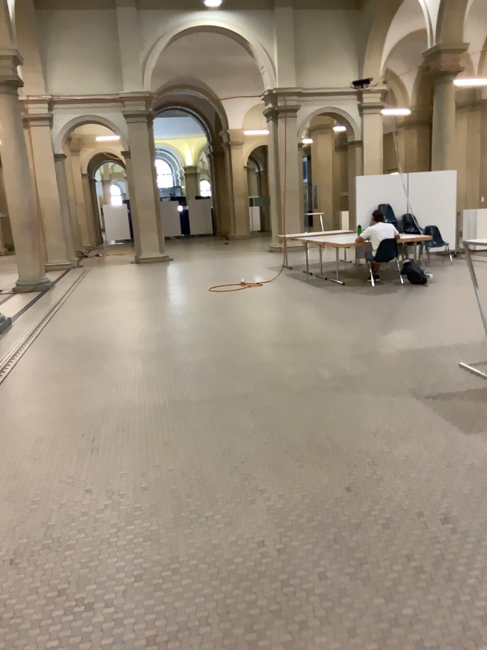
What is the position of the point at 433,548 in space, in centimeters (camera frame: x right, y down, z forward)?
(83, 99, 230)

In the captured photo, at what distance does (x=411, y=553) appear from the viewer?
2.28 metres

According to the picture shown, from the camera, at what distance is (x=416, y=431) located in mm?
3434

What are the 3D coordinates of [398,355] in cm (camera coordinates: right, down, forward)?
(145, 35, 498)

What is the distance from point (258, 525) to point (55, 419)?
214 centimetres

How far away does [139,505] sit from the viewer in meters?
2.80

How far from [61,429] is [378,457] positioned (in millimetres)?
2232

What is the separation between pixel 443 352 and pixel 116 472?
3205 millimetres

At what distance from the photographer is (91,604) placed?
6.95 ft

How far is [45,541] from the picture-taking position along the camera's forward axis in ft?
8.38

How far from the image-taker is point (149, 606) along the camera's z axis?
82.1 inches

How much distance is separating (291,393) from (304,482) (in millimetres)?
1371

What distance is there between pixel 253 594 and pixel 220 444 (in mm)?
1368

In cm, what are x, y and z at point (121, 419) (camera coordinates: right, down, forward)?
(-90, 75, 397)

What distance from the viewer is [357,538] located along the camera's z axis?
2.41m

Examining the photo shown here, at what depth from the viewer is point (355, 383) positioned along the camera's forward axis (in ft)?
14.4

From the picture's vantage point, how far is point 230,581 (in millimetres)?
2199

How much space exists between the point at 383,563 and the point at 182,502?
1065 mm
